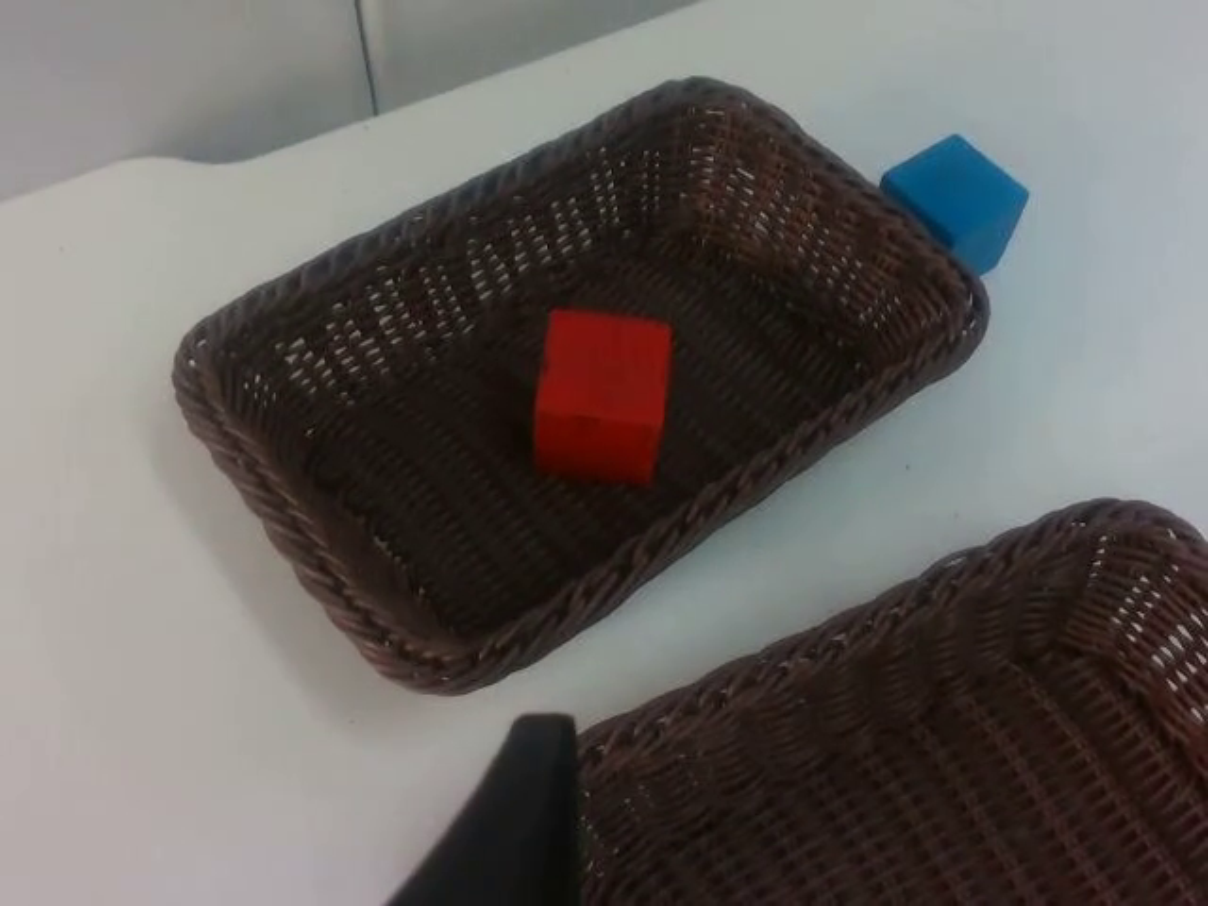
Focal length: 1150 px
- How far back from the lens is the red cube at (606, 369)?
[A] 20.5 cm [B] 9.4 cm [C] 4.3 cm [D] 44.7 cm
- D
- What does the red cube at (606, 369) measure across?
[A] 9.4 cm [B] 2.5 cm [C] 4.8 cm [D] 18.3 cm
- C
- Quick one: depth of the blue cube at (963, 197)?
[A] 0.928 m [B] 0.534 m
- B
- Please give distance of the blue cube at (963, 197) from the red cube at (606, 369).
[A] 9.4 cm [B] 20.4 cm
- B
